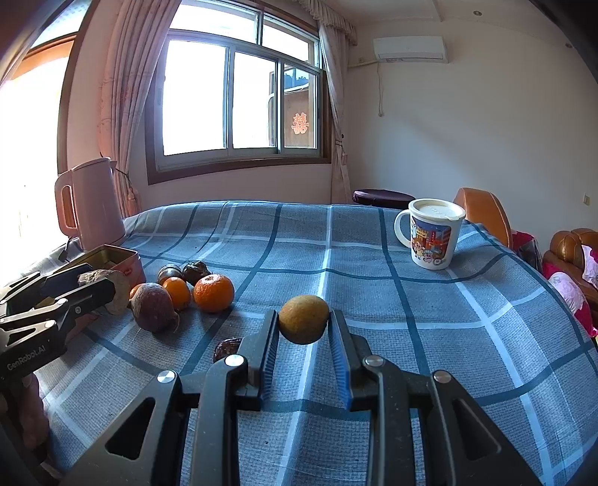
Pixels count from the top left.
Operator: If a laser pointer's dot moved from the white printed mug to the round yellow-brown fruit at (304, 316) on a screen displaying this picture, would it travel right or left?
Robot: Left
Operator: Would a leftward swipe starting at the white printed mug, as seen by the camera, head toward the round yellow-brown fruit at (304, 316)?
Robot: Yes
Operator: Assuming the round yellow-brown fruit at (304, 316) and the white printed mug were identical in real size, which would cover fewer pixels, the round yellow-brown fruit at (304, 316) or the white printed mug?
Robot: The white printed mug
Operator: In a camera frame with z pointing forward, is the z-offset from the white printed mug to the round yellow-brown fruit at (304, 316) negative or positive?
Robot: Negative
